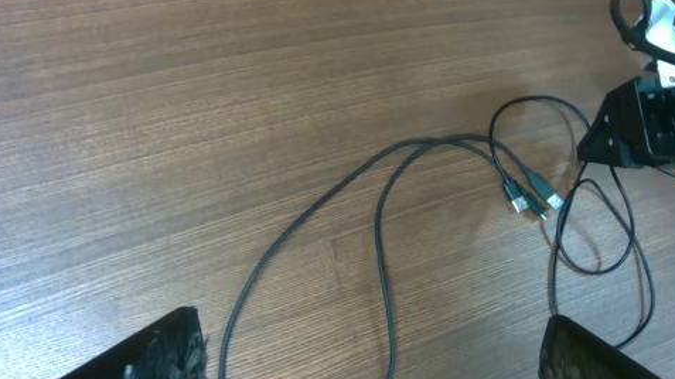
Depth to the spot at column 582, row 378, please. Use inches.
approx. 3.0 inches
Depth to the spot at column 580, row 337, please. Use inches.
approx. 3.1 inches
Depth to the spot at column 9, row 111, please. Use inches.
approx. 14.7 inches
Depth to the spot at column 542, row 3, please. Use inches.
approx. 19.9 inches
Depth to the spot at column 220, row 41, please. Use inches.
approx. 16.5 inches
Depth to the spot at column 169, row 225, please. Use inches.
approx. 14.6 inches
